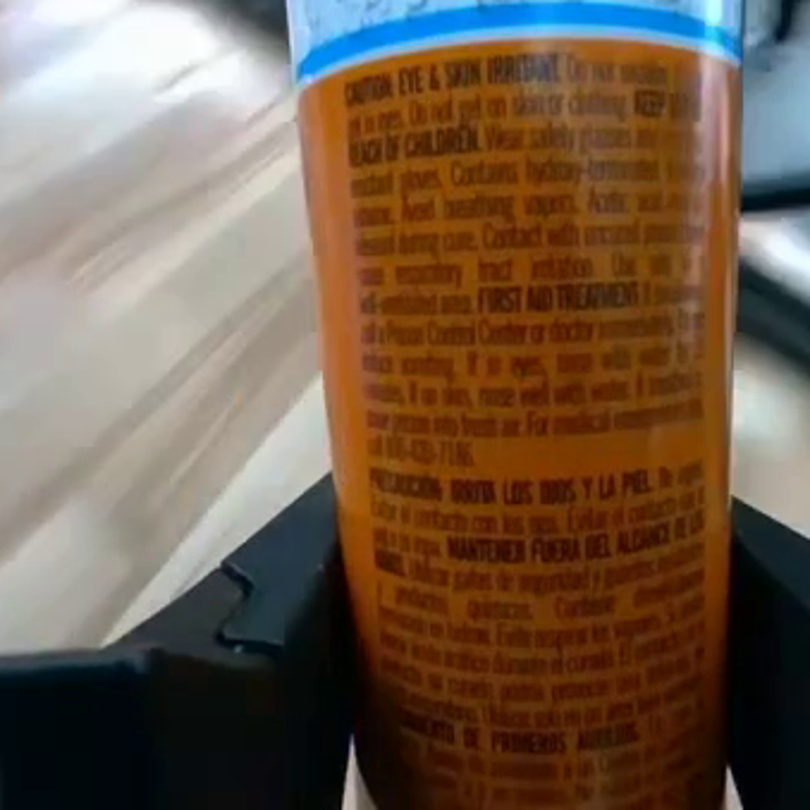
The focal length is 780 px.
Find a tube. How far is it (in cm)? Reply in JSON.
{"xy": [519, 72], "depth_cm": 6.4}
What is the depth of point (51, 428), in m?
0.32
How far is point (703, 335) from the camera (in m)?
0.07
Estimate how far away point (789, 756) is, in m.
0.07
